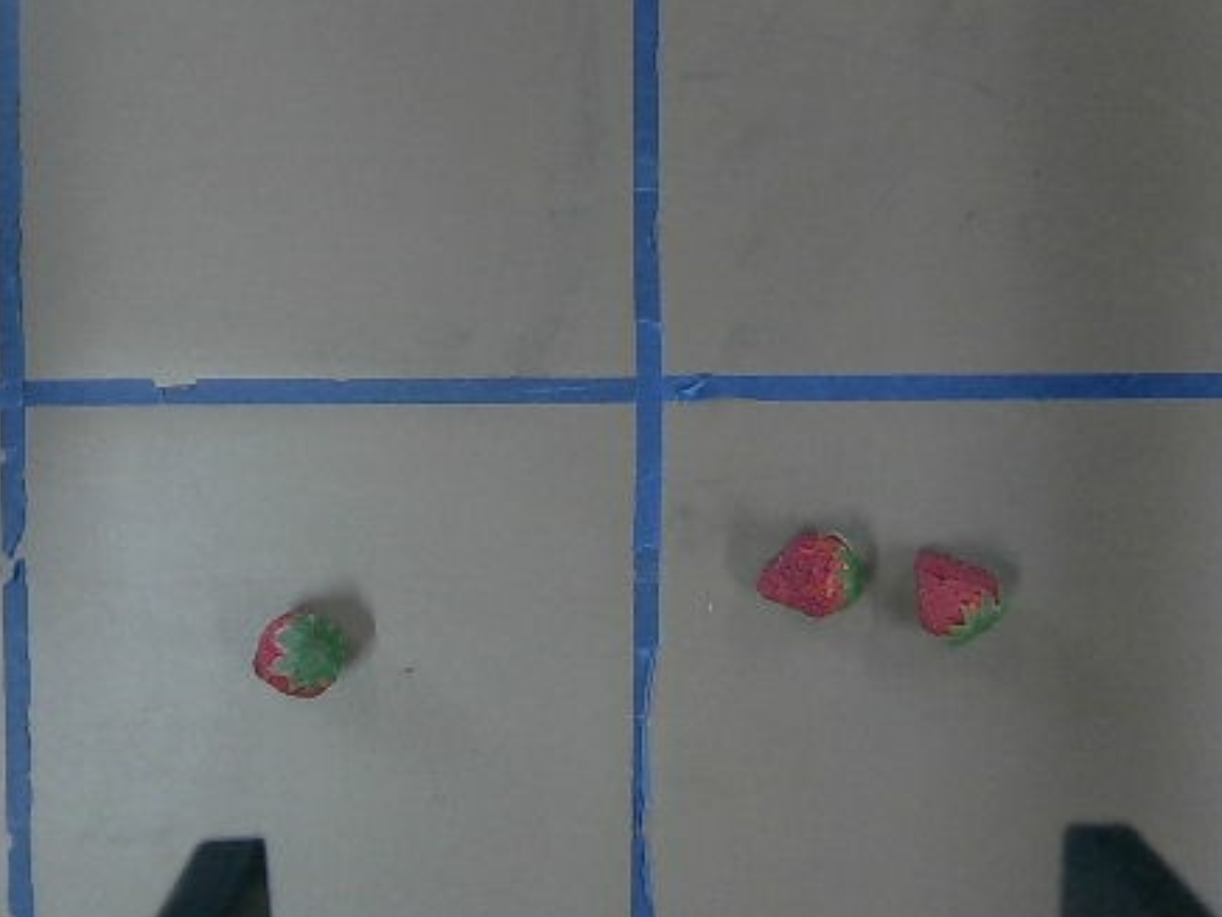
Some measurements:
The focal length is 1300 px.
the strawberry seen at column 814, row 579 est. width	3.1 cm
